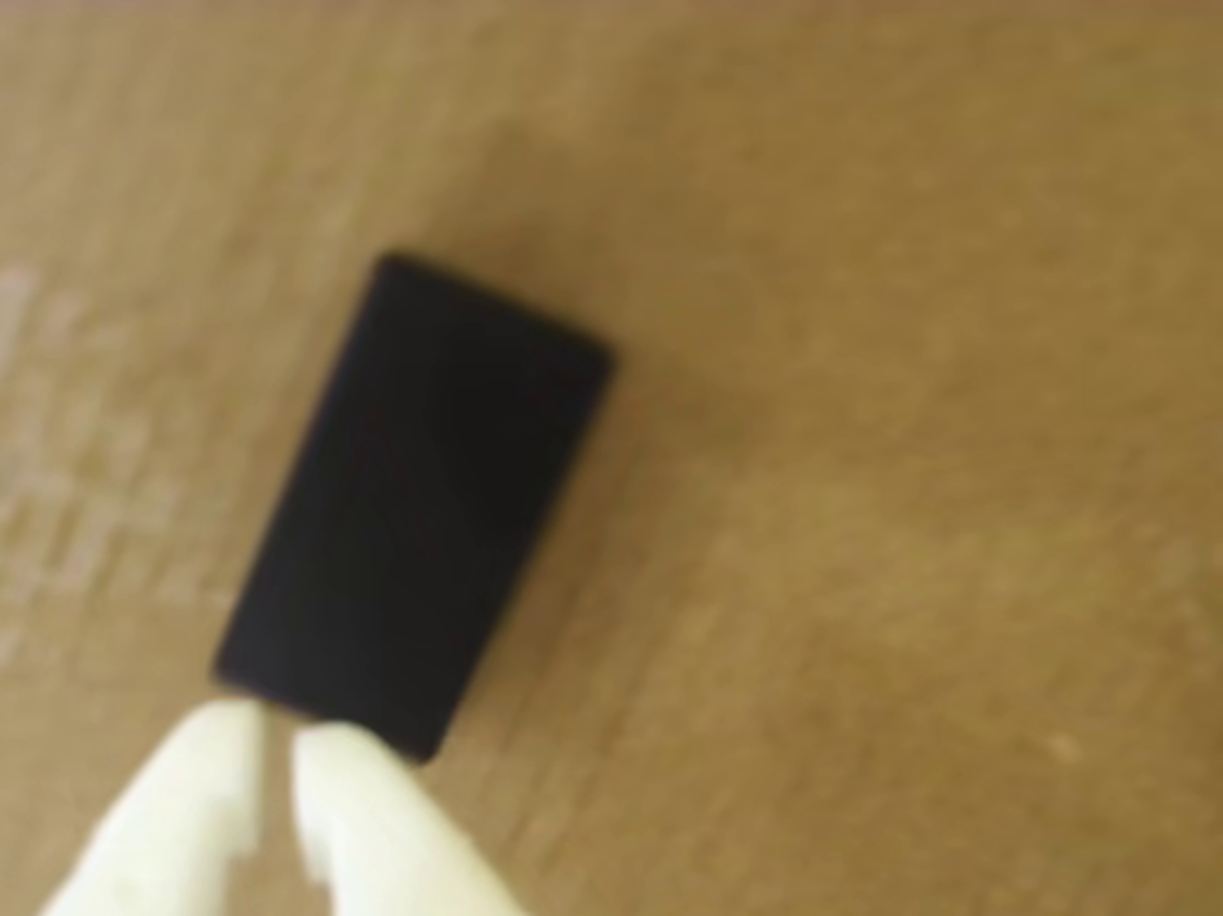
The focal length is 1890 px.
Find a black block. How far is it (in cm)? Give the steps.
Pixel: (461, 399)
Edge pixels: (324, 714), (502, 299)
Apparent span = √((502 − 324)² + (714 − 299)²) = 452 px
Physical span ≈ 3.9 cm
Distance = focal length × physical span / apparent span = 1890 × 3.9 / 452 = 16.3 cm
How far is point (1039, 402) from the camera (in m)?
0.171
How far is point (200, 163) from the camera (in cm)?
16.5
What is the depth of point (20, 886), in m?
0.177
